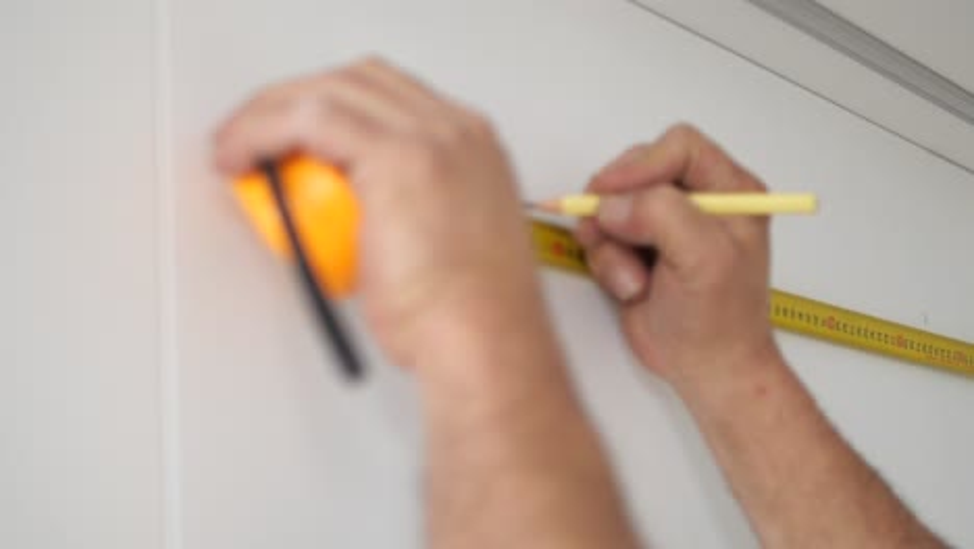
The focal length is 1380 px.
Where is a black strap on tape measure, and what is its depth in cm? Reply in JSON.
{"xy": [313, 285], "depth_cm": 64.6}
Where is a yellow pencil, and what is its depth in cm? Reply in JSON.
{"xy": [702, 202], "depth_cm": 81.7}
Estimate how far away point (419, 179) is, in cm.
64.2
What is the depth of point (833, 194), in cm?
110.8
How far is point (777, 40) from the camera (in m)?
1.043
